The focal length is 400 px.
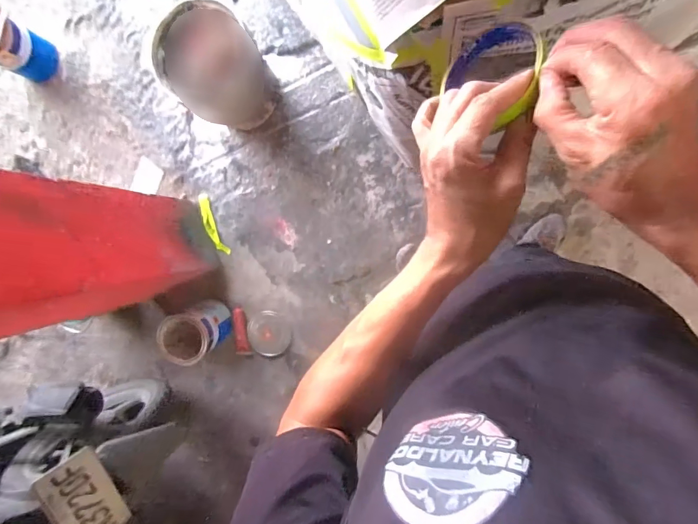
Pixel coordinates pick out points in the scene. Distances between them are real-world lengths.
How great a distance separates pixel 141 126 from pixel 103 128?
14.6 centimetres

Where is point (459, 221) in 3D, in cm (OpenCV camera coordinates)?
(8.1, -3.0, 29.6)

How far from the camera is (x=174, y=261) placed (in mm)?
1187

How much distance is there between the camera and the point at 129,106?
1406 mm

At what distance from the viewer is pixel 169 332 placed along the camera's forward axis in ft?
3.988

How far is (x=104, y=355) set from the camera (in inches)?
57.59

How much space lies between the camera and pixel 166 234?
114.1cm

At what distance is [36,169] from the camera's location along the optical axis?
1.413m

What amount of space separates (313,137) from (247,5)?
0.491 m

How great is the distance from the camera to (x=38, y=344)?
1423 mm

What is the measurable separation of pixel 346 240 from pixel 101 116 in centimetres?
97.6

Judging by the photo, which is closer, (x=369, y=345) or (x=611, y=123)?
(x=611, y=123)

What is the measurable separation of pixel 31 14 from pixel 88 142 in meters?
0.421

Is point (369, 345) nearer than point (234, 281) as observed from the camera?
Yes

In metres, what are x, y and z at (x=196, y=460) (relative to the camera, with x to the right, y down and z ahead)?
(-0.570, 0.742, 1.507)

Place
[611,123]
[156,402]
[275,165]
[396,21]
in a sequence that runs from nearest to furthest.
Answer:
[611,123], [396,21], [156,402], [275,165]

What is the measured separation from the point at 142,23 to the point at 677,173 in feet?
5.615

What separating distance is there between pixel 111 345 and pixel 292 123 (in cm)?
101.7

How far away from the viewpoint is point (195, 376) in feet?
4.663

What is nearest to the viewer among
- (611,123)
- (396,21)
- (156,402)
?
(611,123)

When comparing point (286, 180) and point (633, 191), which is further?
point (286, 180)

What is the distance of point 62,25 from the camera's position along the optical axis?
143.6 centimetres

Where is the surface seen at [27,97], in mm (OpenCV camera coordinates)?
(-1130, -577, 1420)
